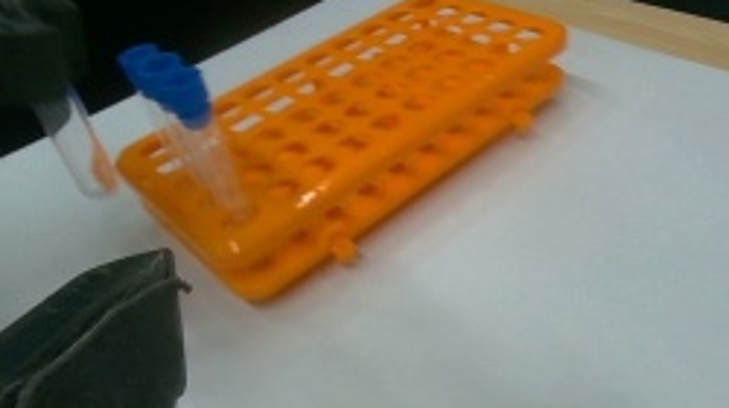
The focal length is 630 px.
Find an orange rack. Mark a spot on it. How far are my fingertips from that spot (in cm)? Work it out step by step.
Where the fingertips would meet: at (465, 289), depth ≈ 11.2 cm
Orange rack: at (351, 126), depth ≈ 32.4 cm
Forward = object depth - fingertip depth = 32.4 - 11.2 = 21.2 cm
Right of the fingertips ≈ -4.1 cm
Down from the fingertips ≈ -6.8 cm
Total distance = √(forward² + right² + down²) = √(21.2² + (-4.1)² + (-6.8)²) = 22.6 cm
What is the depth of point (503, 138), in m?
0.38
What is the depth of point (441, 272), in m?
0.31
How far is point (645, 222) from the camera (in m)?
0.31
